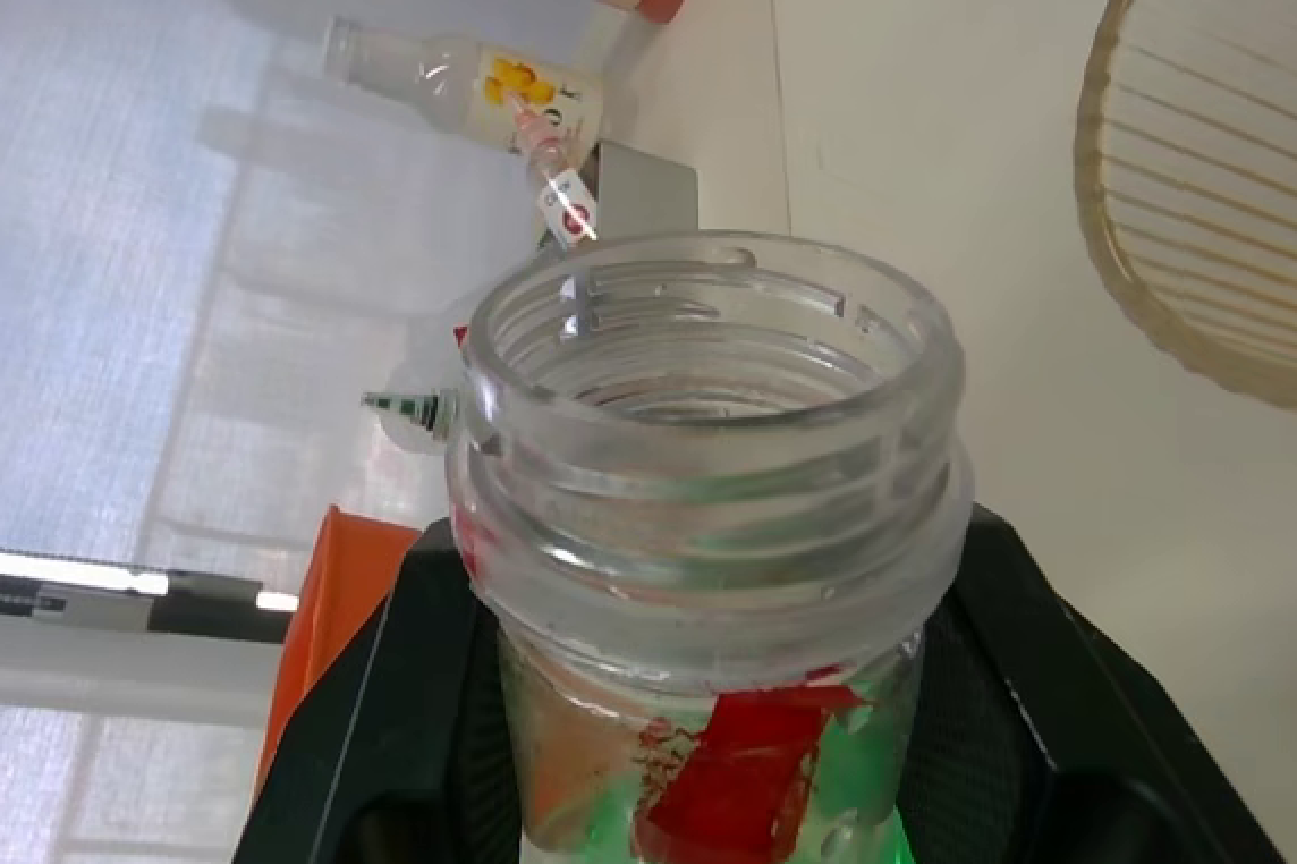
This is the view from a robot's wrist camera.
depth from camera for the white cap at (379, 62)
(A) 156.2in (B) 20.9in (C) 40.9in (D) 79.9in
B

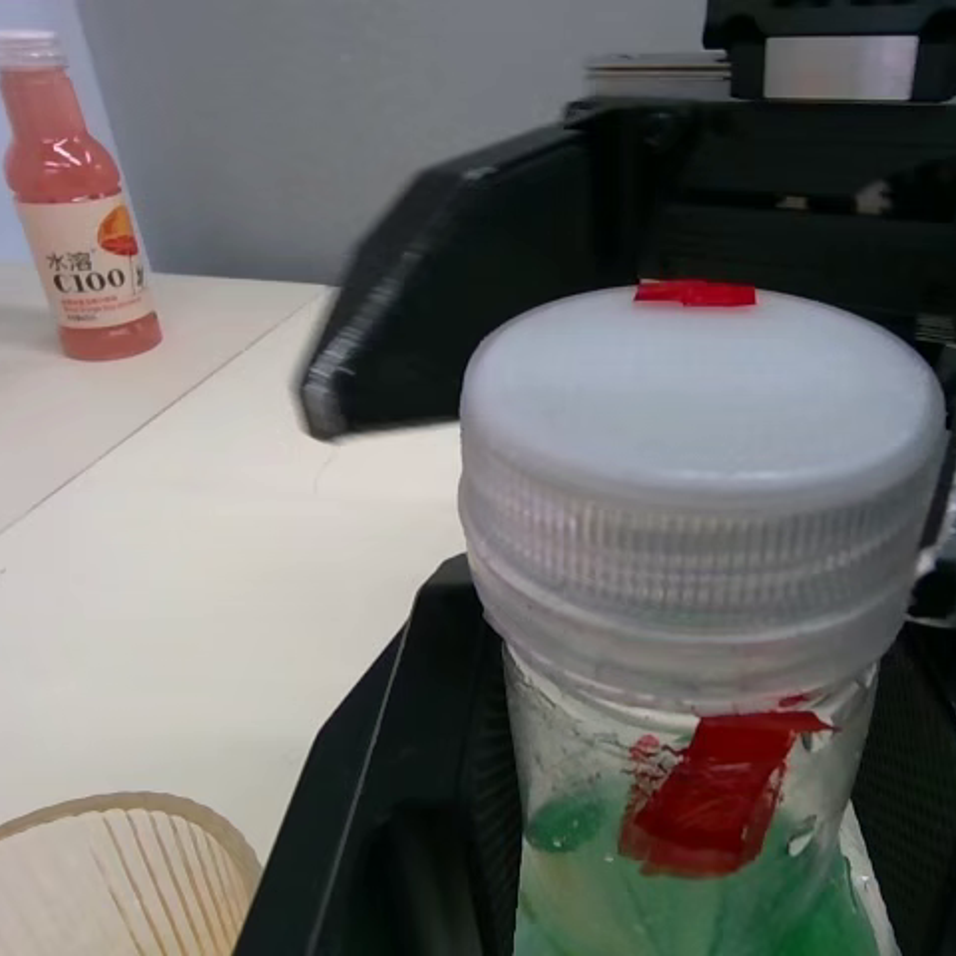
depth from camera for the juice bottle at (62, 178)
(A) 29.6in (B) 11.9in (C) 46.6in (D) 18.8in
D

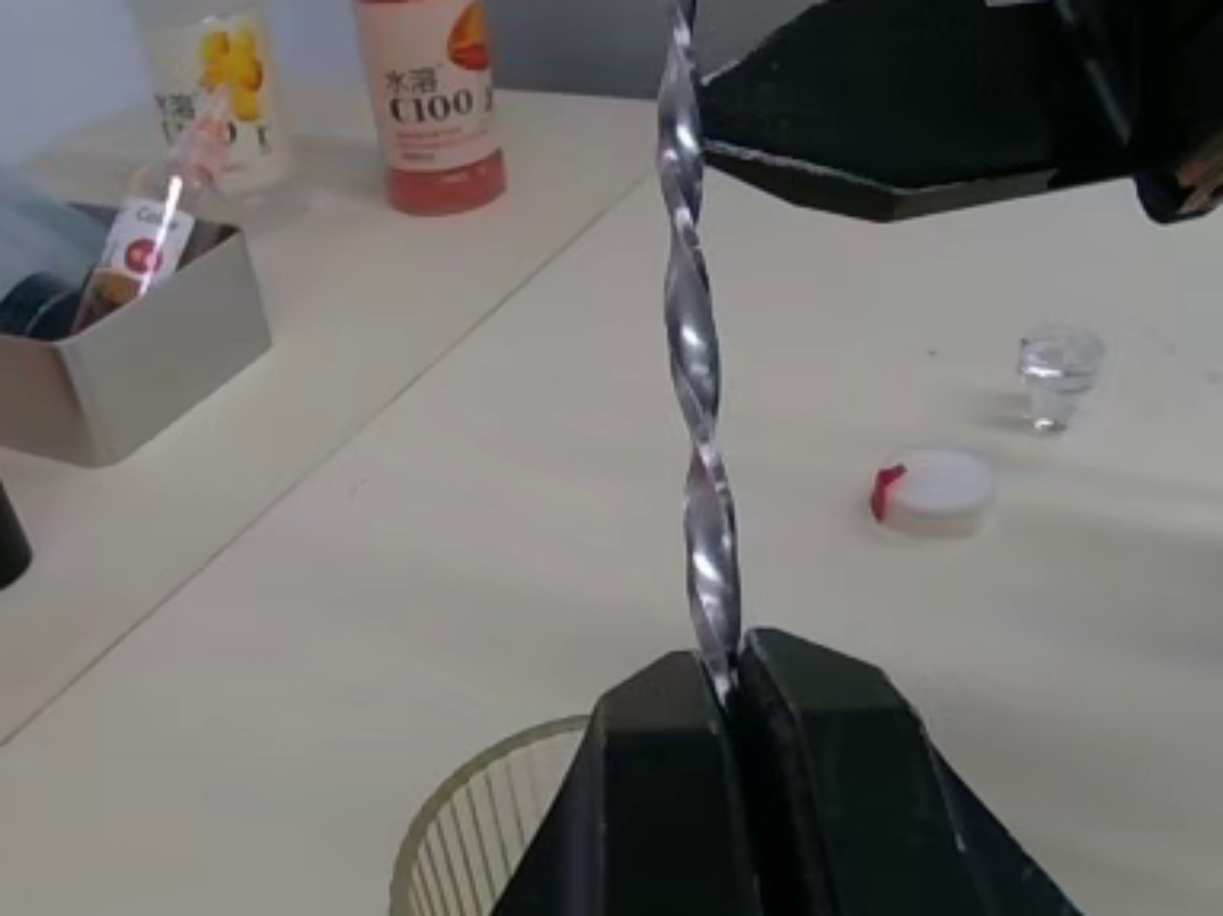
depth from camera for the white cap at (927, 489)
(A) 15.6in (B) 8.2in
A

